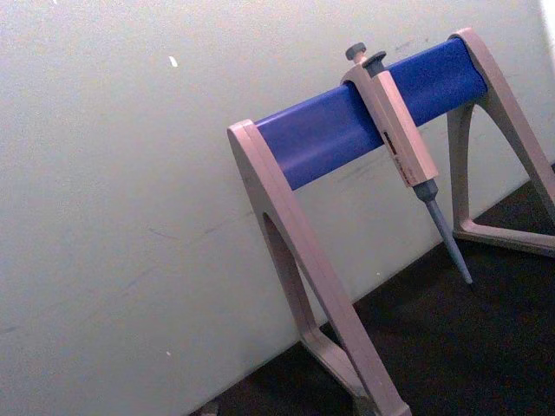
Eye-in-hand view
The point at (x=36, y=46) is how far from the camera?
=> 29.7 cm.
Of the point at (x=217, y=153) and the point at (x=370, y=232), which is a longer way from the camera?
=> The point at (x=370, y=232).
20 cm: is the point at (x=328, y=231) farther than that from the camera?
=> Yes.
